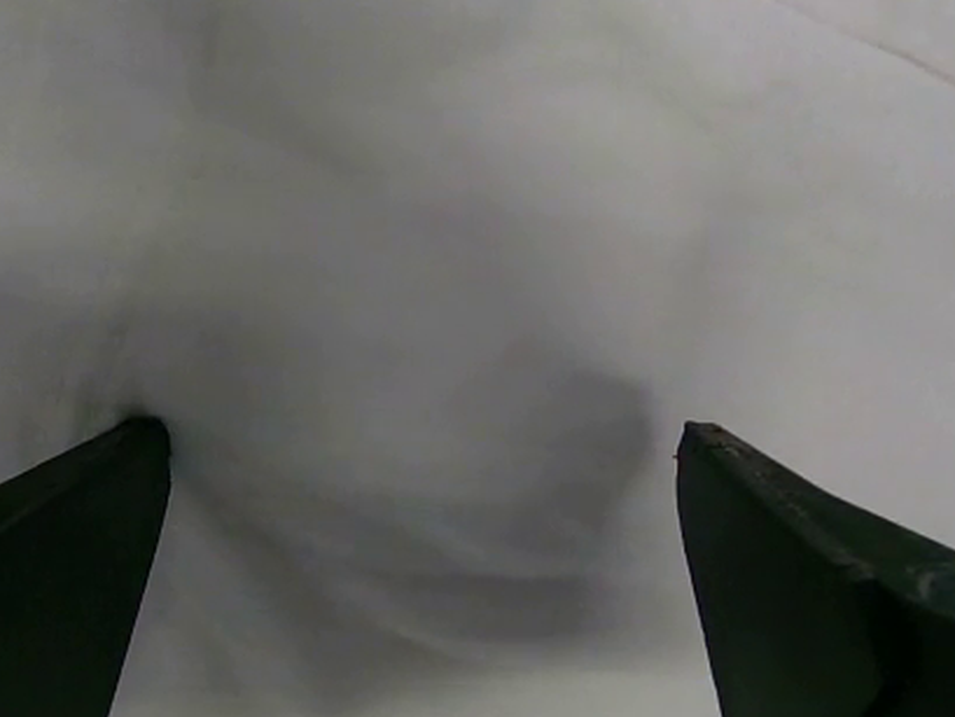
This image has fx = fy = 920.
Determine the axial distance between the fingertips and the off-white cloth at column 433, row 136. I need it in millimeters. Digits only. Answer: 27
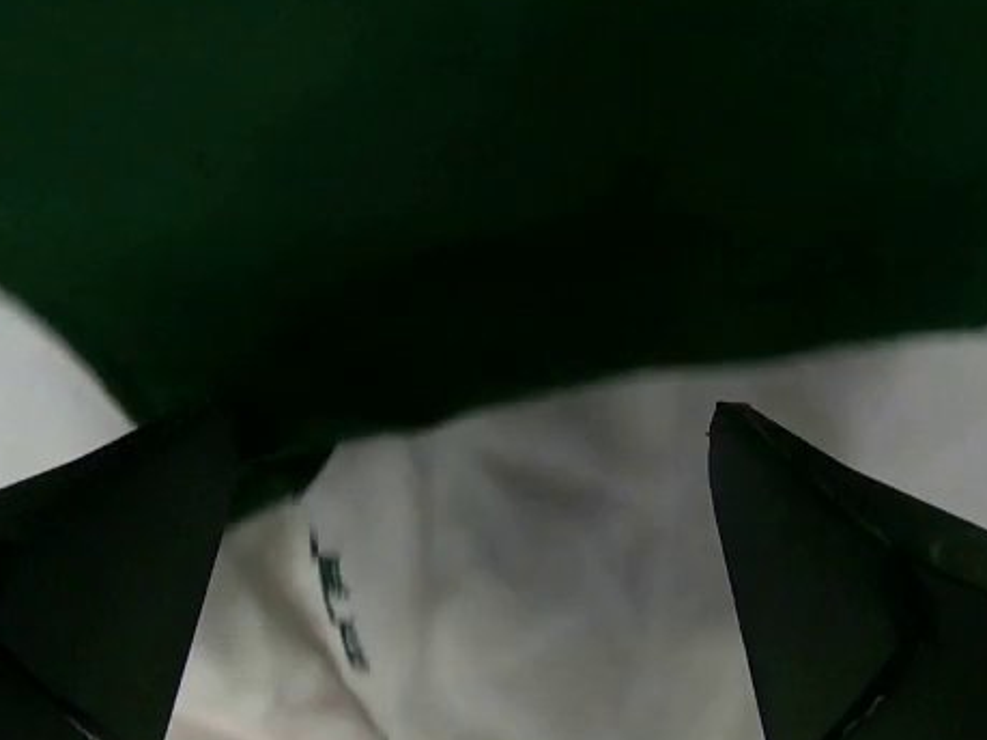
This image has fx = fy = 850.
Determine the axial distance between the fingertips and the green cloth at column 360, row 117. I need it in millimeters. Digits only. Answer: 36
